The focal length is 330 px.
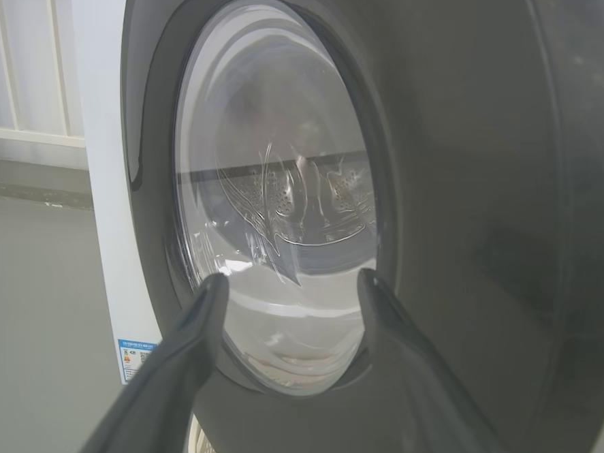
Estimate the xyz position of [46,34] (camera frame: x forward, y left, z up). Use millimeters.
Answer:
(1146, 872, 659)

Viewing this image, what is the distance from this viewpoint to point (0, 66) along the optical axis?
1181 millimetres

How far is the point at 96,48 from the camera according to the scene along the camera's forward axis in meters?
0.39

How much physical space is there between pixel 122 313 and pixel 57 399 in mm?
239

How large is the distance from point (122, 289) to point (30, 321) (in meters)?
0.43

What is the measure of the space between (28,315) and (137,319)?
43.5cm

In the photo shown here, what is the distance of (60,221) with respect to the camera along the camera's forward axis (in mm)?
1184

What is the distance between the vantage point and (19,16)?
1.12 meters

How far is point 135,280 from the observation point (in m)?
0.51

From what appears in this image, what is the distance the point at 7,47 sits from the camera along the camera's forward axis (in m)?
1.16

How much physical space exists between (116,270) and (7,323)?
1.541 feet

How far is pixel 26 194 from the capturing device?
1.29 metres

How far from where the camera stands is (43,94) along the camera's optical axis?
48.43 inches

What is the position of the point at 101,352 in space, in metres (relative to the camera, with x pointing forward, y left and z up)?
(0.690, 0.422, -0.267)

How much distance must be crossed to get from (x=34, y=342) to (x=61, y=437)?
263mm

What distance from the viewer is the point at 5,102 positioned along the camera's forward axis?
1.24 meters

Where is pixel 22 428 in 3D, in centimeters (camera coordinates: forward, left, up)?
(52.4, 46.6, -33.7)
